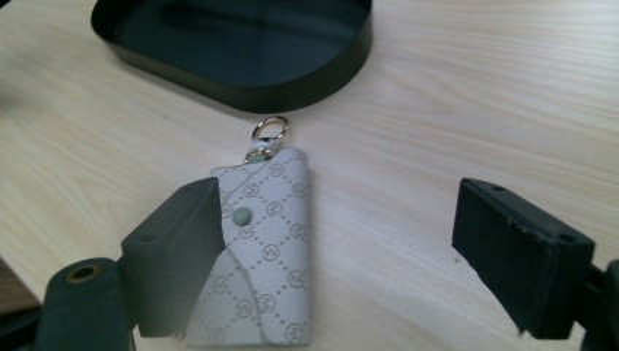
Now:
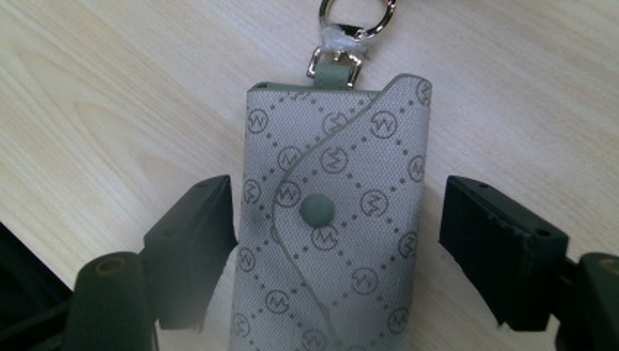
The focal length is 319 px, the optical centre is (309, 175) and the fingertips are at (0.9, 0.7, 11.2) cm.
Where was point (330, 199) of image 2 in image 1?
[249, 210]
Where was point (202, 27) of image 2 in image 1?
[188, 152]
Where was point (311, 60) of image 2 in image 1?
[246, 156]
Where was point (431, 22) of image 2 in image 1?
[311, 132]
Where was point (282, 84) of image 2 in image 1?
[230, 169]
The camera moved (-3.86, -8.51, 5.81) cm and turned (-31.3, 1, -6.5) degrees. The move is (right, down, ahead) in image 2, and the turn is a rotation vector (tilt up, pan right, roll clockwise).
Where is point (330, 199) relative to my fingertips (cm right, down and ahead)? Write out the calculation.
Match in image 1: (249, 210)
Lens distortion: small
With the camera's turn undone = (249, 210) rotated by (31.3, -1, 6.5) degrees = (243, 17)
Parallax in y = 17 − 199 = -182 px
Pixels from centre = 17 − 175 = -158 px
Depth = (focal length × move down − pixels from centre × move ahead) / parallax = (319 × (-8.51) − (-158) × 5.81) / (-182) = (-2714.69 − (-917.98)) / (-182) = -1796.71 / (-182) = 9.9 cm
Right of the camera = (x − centre x) × depth / focal length = (330 − 309) × 9.9 / 319 = 0.7 cm
Down from the camera = (y − centre y) × depth / focal length = (199 − 175) × 9.9 / 319 = 0.7 cm
From the fingertips = (right, down, depth) − fingertips = (0.7, 0.7, 9.9) − (0.9, 0.7, 11.2) = (-0.2, 0.0, -1.3) cm
Would closing now pinch that exact spot? yes
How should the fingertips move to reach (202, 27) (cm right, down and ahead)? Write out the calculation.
Match in image 1: (188, 152)
Lens distortion: small
With the camera's turn undone = (188, 152) rotated by (31.3, -1, 6.5) degrees = (167, -72)
Parallax in y = -72 − 27 = -99 px
Pixels from centre = -72 − 175 = -247 px
Depth = (focal length × move down − pixels from centre × move ahead) / parallax = (319 × (-8.51) − (-247) × 5.81) / (-99) = (-2714.69 − (-1435.07)) / (-99) = -1279.62 / (-99) = 12.9 cm
Right of the camera = (x − centre x) × depth / focal length = (202 − 309) × 12.9 / 319 = -4.3 cm
Down from the camera = (y − centre y) × depth / focal length = (27 − 175) × 12.9 / 319 = -6.0 cm
From the fingertips = (right, down, depth) − fingertips = (-4.3, -6.0, 12.9) − (0.9, 0.7, 11.2) = (-5.2, -6.7, 1.7) cm
Would closing now pinch that exact spot? no
